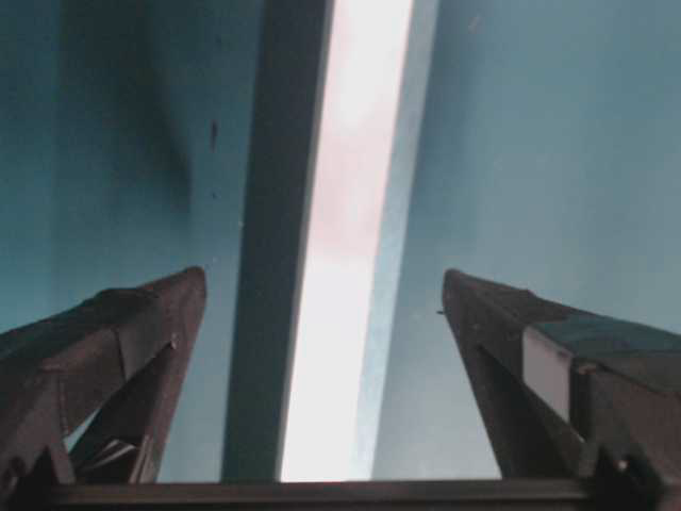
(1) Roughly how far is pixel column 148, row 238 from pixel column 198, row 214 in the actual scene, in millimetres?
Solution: Approximately 15 mm.
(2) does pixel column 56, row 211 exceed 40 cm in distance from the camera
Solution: No.
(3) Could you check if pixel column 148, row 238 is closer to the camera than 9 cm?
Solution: No.
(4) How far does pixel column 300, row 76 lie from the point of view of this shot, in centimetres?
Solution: 17.4 cm or so.
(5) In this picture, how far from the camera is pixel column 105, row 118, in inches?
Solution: 6.9 in from the camera.
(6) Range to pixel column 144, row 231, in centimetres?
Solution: Somewhere near 18.1 cm.
